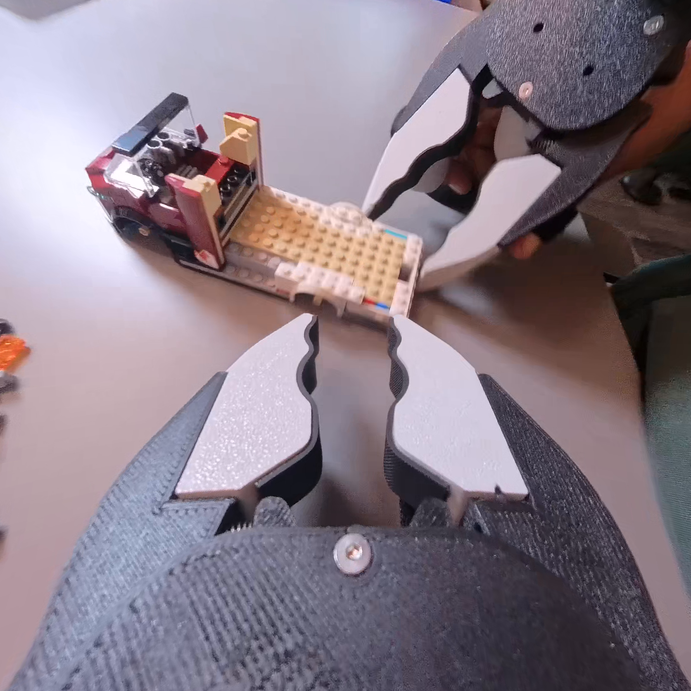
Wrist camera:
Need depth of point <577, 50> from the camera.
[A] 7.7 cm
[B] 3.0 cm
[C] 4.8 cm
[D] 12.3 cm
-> [D] 12.3 cm
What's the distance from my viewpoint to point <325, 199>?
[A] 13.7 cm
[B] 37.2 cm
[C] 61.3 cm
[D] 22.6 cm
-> [D] 22.6 cm
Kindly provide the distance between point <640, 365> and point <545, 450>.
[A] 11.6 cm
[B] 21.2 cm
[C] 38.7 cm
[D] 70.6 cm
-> [B] 21.2 cm
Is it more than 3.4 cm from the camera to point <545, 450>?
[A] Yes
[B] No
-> [A] Yes
